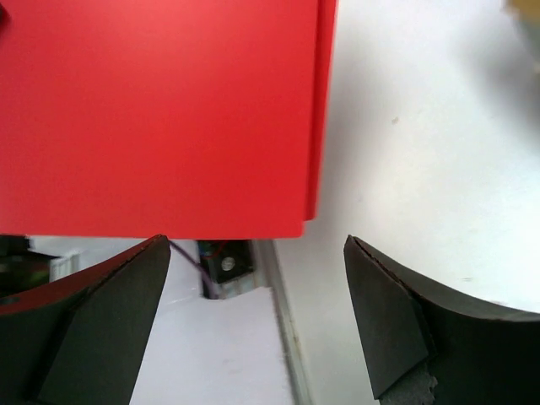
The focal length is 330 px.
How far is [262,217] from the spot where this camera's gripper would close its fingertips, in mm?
56

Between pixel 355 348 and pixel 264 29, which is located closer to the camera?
pixel 264 29

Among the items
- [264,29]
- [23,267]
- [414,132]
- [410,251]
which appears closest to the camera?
[264,29]

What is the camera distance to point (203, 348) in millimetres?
481

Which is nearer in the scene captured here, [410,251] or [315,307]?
[410,251]

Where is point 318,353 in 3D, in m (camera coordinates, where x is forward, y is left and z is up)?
(0.386, -0.057, -0.172)

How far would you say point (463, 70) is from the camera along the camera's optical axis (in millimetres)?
370

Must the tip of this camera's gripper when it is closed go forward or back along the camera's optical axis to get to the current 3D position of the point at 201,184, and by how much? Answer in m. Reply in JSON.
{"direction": "forward", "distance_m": 0.046}

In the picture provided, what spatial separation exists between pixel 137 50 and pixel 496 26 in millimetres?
385

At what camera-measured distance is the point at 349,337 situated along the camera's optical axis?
1.215ft

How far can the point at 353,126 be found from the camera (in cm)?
43.3

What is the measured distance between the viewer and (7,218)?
8.79 inches

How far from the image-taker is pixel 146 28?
190mm

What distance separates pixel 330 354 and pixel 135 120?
32.3cm

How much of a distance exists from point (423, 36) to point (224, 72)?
335 millimetres

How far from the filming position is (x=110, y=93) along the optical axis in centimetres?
19.7

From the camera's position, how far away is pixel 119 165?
20.9 centimetres

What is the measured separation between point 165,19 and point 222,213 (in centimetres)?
11.7

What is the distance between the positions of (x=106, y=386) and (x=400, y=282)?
0.089 meters

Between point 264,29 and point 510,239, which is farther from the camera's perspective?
point 510,239

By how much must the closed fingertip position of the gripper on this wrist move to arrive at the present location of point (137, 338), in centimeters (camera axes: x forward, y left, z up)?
(-3.3, 4.1, -3.0)

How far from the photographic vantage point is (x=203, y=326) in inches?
19.36

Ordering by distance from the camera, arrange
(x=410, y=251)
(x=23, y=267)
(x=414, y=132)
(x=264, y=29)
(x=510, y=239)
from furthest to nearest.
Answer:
(x=23, y=267) > (x=414, y=132) > (x=410, y=251) > (x=510, y=239) > (x=264, y=29)

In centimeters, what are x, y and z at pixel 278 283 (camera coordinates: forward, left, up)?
(44.2, -1.0, -10.1)

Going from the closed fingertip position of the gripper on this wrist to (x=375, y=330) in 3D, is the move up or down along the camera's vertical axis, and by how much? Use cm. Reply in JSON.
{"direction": "down", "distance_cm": 2.4}

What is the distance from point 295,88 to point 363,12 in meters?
0.373

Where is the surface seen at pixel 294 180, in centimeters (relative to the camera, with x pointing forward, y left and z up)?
(19.9, -1.4, 1.7)
